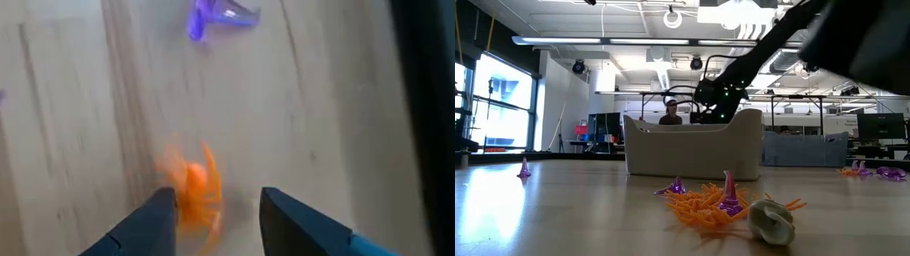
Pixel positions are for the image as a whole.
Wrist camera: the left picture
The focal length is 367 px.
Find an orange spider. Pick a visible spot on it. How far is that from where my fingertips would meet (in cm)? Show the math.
Where the fingertips would meet: at (224, 202), depth ≈ 10.9 cm
Orange spider: at (198, 195), depth ≈ 11.3 cm
Forward = object depth - fingertip depth = 11.3 - 10.9 = 0.4 cm
Right of the fingertips ≈ -0.7 cm
Down from the fingertips ≈ -0.1 cm
Straight-line distance = √(forward² + right² + down²) = √(0.4² + (-0.7)² + (-0.1)²) = 0.8 cm
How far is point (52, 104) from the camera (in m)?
0.112
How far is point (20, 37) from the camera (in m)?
0.112
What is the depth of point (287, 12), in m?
0.120
